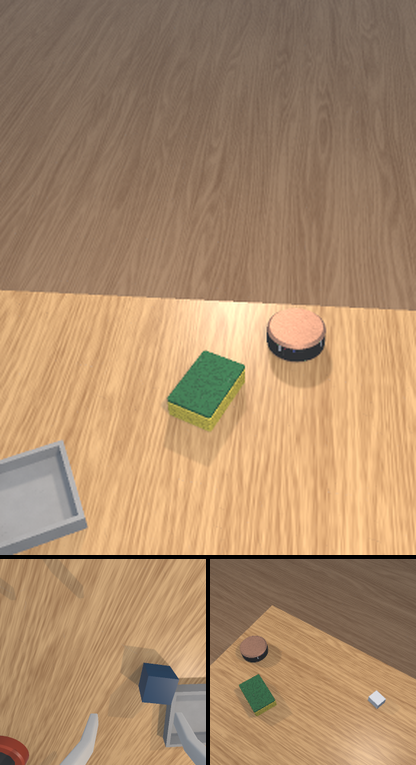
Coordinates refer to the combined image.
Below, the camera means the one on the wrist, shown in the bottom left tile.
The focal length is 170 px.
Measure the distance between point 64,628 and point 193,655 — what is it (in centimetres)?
19.4

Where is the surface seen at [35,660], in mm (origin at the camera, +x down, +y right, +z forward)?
(-2, -97, 261)

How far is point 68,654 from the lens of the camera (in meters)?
0.253

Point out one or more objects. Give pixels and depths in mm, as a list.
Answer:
- cube (157,684): 214 mm
- tray (205,711): 274 mm

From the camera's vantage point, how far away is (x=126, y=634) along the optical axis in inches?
9.17

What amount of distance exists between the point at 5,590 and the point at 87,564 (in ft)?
0.348

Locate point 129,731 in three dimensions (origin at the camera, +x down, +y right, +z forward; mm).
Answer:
(131, 51, 308)

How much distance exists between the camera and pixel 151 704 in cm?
27.9

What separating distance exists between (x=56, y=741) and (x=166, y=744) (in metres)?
0.205

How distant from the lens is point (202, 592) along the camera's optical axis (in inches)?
7.91

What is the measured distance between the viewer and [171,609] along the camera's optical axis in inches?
8.40

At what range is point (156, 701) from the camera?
0.739 feet

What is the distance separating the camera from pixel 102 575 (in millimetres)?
206

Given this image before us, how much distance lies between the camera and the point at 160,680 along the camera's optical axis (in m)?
0.211

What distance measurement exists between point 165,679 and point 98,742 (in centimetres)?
19.6
